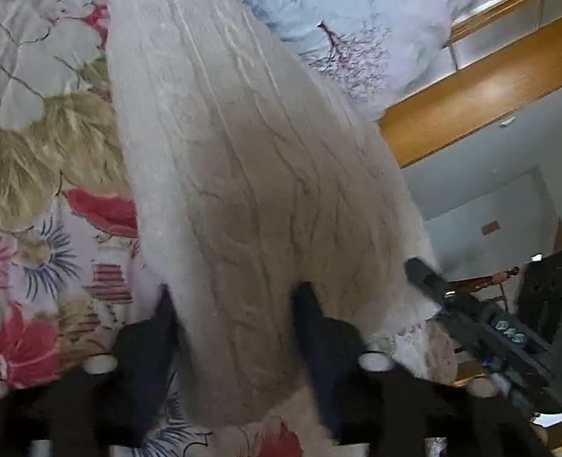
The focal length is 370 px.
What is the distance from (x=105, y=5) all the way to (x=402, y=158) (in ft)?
5.318

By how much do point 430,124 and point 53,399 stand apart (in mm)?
1722

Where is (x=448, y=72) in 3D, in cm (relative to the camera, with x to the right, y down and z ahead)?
(78.5, -69.0, 145.7)

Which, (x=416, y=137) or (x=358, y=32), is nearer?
(x=358, y=32)

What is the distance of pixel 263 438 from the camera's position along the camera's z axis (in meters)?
0.142

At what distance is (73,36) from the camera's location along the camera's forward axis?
12.6cm

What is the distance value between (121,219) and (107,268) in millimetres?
21

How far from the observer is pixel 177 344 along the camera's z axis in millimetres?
101

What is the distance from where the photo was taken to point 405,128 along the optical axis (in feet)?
5.213

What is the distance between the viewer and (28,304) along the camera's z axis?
0.271ft

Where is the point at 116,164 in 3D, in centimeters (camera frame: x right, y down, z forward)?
(-6.3, -2.4, 13.0)

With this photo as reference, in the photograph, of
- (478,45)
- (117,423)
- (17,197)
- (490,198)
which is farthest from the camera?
(490,198)

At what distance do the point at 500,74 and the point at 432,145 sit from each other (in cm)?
47.9

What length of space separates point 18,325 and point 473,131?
172.4 centimetres

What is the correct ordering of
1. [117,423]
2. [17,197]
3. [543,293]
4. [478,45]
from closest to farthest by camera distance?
[117,423] → [17,197] → [543,293] → [478,45]

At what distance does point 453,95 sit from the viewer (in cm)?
146.4

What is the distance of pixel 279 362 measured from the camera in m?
0.116

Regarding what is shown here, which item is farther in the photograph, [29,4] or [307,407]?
[307,407]

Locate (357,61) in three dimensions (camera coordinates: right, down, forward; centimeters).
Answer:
(7.6, -15.6, 32.0)

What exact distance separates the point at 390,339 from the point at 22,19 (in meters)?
0.341

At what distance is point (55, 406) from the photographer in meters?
0.060

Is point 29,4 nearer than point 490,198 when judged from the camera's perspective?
Yes

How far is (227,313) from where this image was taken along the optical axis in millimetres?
110
